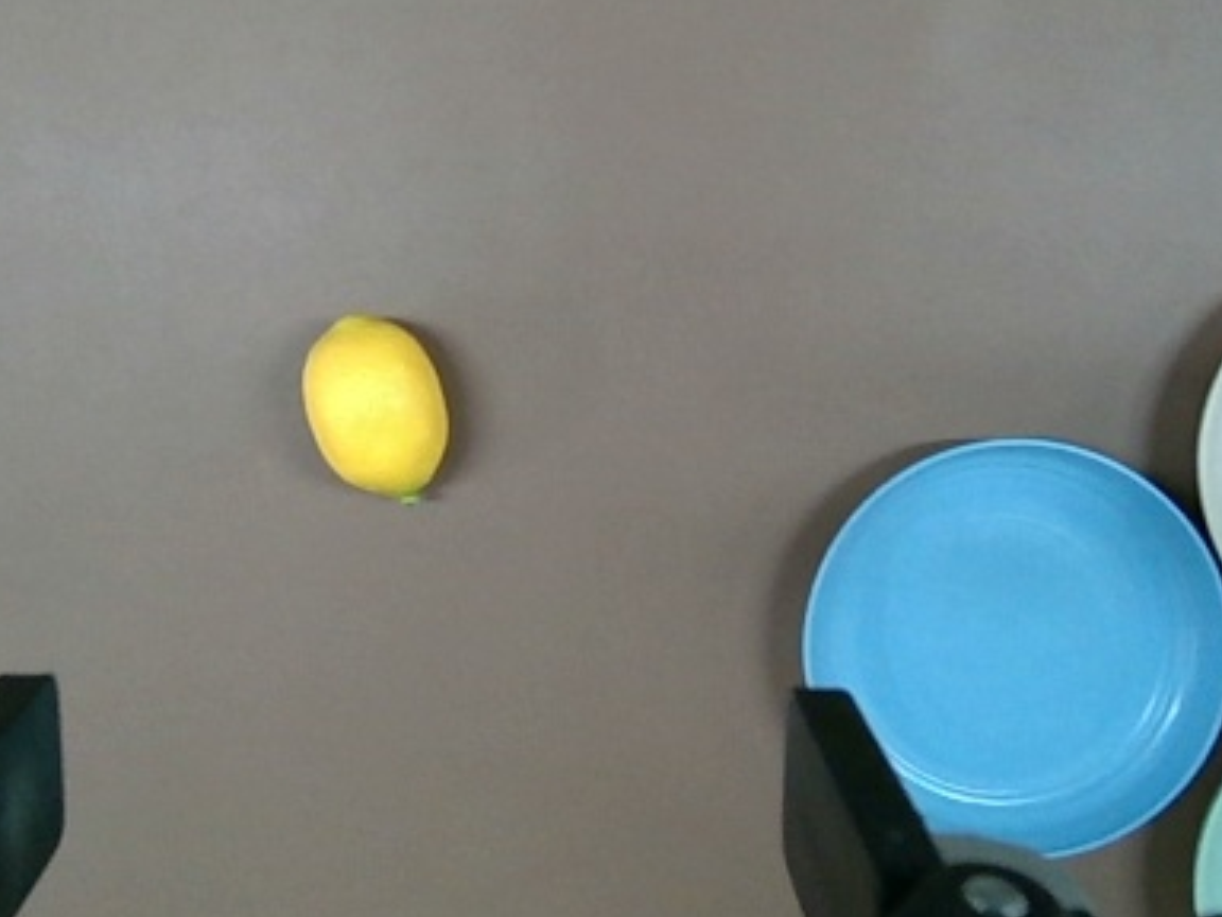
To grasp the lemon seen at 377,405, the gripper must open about 6.4 cm.
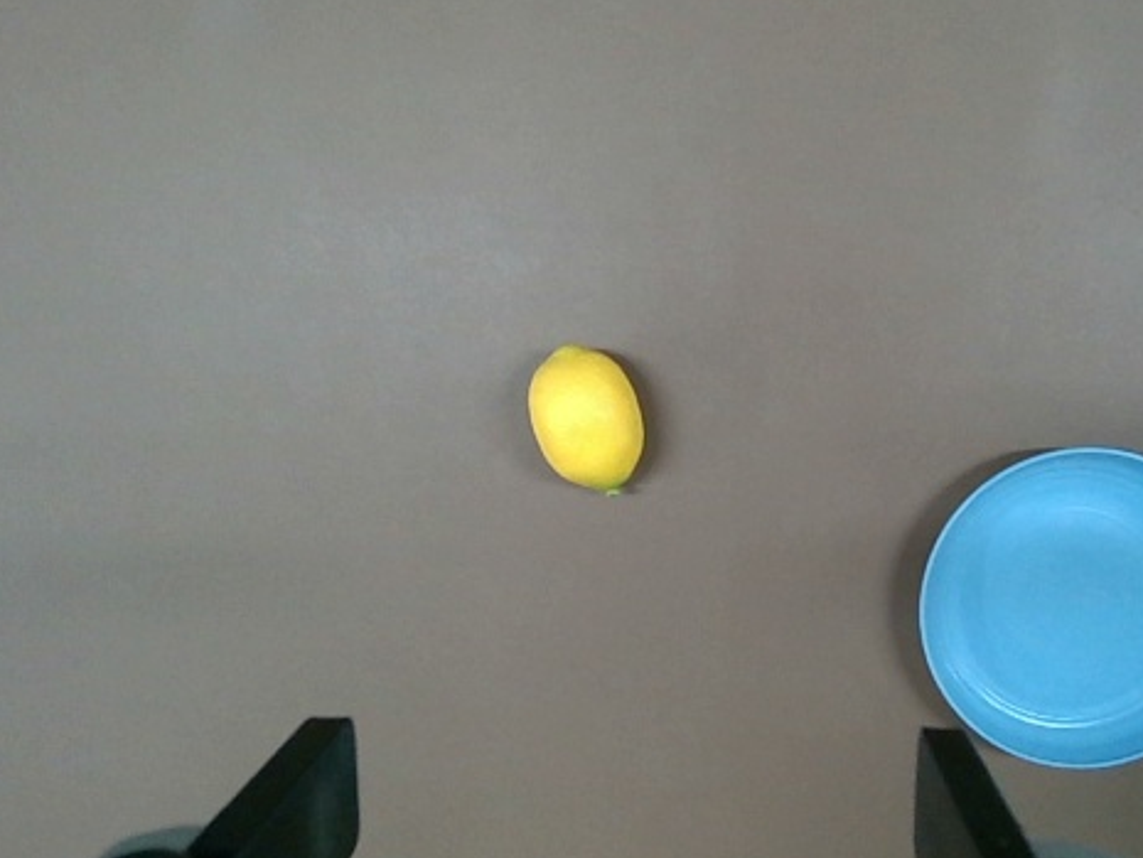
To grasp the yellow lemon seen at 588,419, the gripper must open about 7.3 cm.
